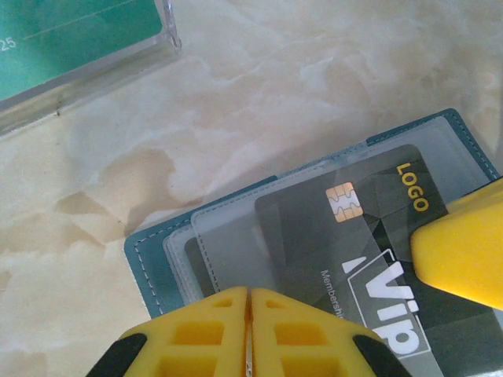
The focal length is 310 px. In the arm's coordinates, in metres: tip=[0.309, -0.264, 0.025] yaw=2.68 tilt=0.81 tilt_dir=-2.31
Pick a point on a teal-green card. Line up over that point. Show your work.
Teal-green card: pixel (49, 37)
Going straight down, the gripper lands at: (238, 302)
Error right in the image ≈ -0.068 m
Error up in the image ≈ 0.078 m
Image right, in the arm's axes = (cos(yaw), sin(yaw)) = (cos(2.68), sin(2.68)) = (-0.895, 0.445)
Image up, in the arm's axes = (-sin(yaw), cos(yaw)) = (-0.445, -0.895)
Move = error right * image right + error up * image up = -0.068 * (-0.895, 0.445) + 0.078 * (-0.445, -0.895) = (0.026, -0.100) m
Goal = tip + move = (0.309, -0.264) + (0.026, -0.100) = (0.335, -0.364) m
Distance to move = sqrt(0.026^2 + (-0.100)^2) = 0.103 m
Lined up already (within 0.02 m)? 0.103 >= 0.02, so no
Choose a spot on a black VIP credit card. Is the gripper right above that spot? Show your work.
Black VIP credit card: pixel (338, 228)
Going straight down, the gripper lands at: (238, 302)
Error right in the image ≈ 0.026 m
Error up in the image ≈ 0.023 m
Image right, in the arm's axes = (cos(yaw), sin(yaw)) = (cos(2.68), sin(2.68)) = (-0.895, 0.445)
Image up, in the arm's axes = (-sin(yaw), cos(yaw)) = (-0.445, -0.895)
Move = error right * image right + error up * image up = 0.026 * (-0.895, 0.445) + 0.023 * (-0.445, -0.895) = (-0.034, -0.009) m
Goal = tip + move = (0.309, -0.264) + (-0.034, -0.009) = (0.275, -0.273) m
Distance to move = sqrt((-0.034)^2 + (-0.009)^2) = 0.035 m
Lined up (within 0.02 m)? 0.035 >= 0.02, so no
